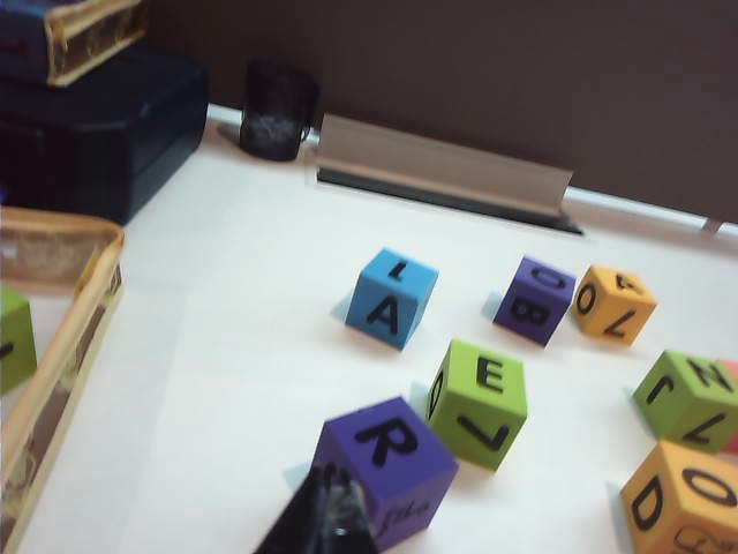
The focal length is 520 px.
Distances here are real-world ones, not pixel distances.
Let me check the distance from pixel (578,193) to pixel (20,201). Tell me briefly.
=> About 77.8 cm, straight-line.
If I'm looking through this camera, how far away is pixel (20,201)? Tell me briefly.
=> Somewhere near 39.0 cm.
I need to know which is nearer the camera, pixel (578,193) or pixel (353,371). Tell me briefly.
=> That would be pixel (353,371).
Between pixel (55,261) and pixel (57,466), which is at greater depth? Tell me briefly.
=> The farther one is pixel (55,261).
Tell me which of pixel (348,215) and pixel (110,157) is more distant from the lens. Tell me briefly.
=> Pixel (348,215) is further away.
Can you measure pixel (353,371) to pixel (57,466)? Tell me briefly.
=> It comes to 18.3 cm.
